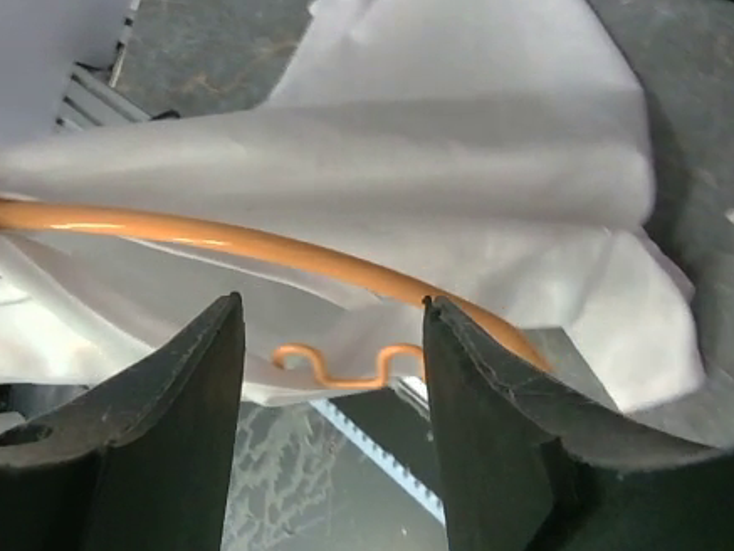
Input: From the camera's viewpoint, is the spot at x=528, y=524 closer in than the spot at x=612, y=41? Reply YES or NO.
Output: YES.
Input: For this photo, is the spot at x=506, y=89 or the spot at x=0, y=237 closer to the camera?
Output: The spot at x=0, y=237.
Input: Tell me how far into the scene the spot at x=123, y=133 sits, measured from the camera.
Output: 25.1cm.
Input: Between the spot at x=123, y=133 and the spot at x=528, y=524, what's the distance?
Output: 22.9cm.
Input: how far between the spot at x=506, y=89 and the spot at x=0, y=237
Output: 32.6cm.
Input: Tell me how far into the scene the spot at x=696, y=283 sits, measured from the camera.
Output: 39.6cm.
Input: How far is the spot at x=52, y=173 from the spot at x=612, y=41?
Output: 34.6cm.
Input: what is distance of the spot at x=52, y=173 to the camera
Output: 24.0cm.
